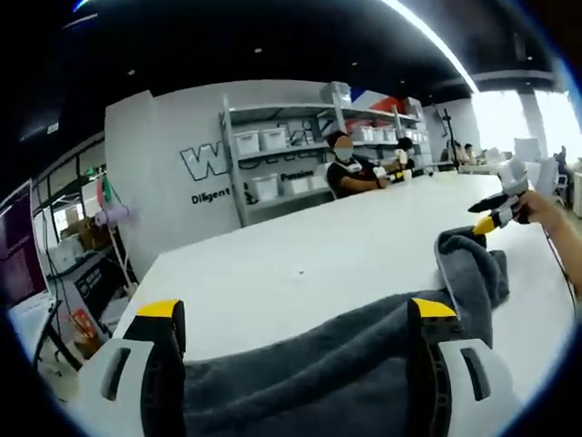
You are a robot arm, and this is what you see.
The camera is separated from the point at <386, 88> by 3.458m.
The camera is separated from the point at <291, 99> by 2.704m.
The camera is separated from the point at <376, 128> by 2.862m.
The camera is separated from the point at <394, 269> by 0.338m.
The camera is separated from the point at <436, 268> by 0.292m.
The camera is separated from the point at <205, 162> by 2.298m.
